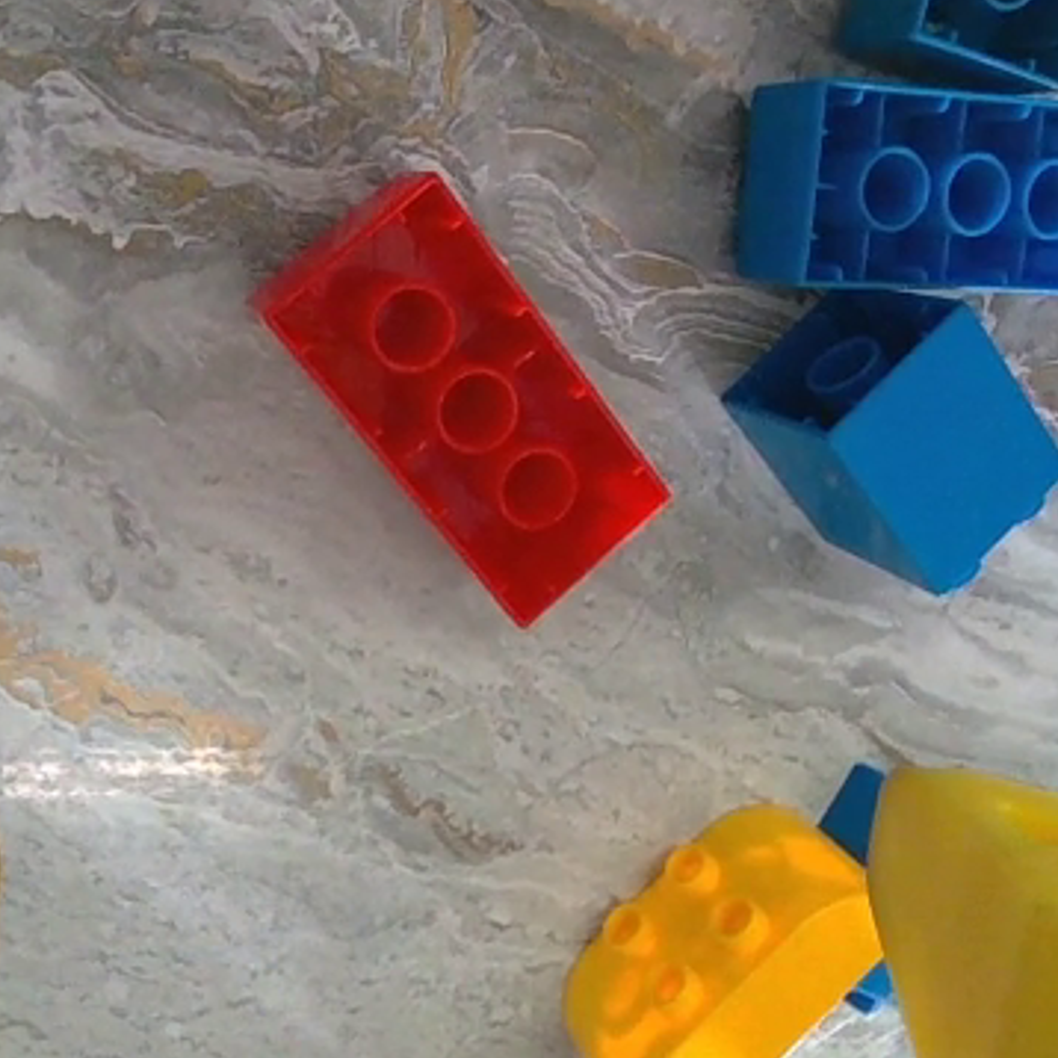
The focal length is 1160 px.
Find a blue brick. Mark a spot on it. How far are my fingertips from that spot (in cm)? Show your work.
Where the fingertips would meet: pixel (426, 840), depth ≈ 9.3 cm
Blue brick: pixel (905, 187), depth ≈ 18.5 cm
Ahead = object depth − fingertip depth = 18.5 − 9.3 = 9.2 cm
Right of the fingertips ≈ 7.8 cm
Down from the fingertips ≈ -7.0 cm
Distance = √(ahead² + right² + down²) = √(9.2² + 7.8² + (-7.0)²) = 13.9 cm
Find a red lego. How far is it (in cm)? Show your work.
Pixel: (400, 311)
Opposite edges: (336, 229), (606, 554)
Size in the image = √((606 − 336)² + (554 − 229)²) = 423 px
Actual size ≈ 6.5 cm
Distance from the camera = focal length × actual size ÷ size in the image = 1160 × 6.5 ÷ 423 = 17.8 cm
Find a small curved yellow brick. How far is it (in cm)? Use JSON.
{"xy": [701, 979], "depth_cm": 19.9}
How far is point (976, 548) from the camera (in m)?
0.190
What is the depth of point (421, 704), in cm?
20.3
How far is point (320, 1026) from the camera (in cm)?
20.9
